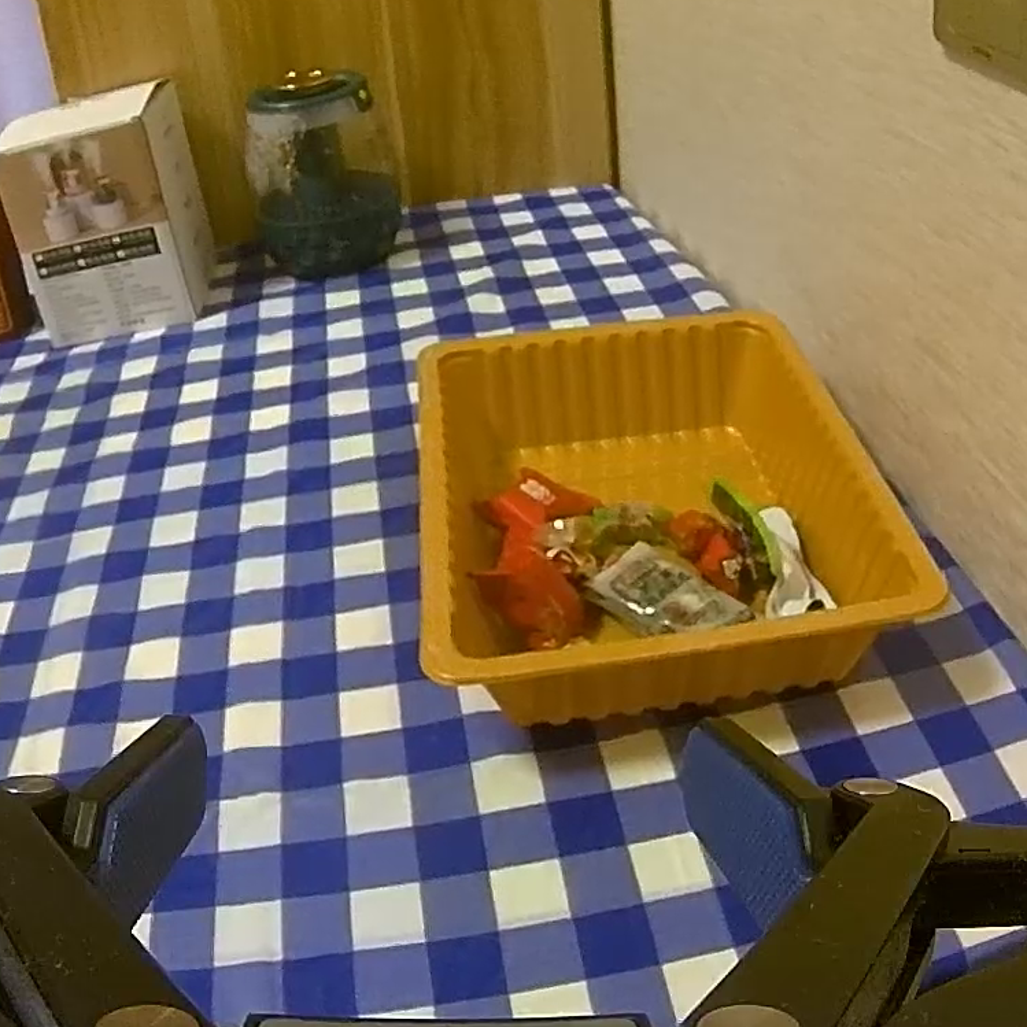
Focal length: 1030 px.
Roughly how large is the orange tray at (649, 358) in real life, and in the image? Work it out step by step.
Real span ≈ 21.3 cm
Edge pixels: (420, 544), (893, 494)
Apparent span = √((893 − 420)² + (544 − 494)²) = 476 px
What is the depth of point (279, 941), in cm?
35.7
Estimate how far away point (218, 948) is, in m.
0.357
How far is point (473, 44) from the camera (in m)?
0.861
